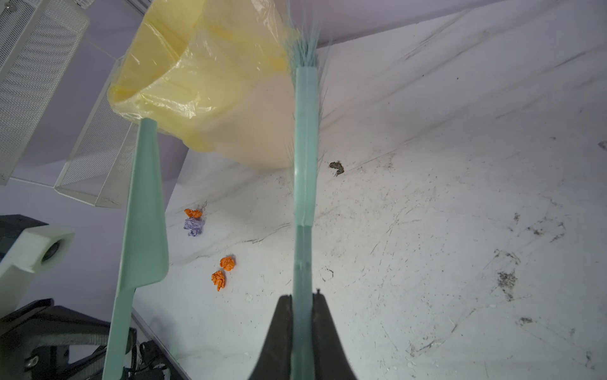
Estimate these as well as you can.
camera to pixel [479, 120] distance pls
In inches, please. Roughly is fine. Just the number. 12
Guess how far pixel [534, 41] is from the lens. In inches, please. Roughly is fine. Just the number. 11
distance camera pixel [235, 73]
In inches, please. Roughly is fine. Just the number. 9
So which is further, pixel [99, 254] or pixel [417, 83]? pixel [99, 254]
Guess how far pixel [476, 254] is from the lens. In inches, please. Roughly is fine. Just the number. 10
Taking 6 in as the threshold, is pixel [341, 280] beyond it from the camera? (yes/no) yes
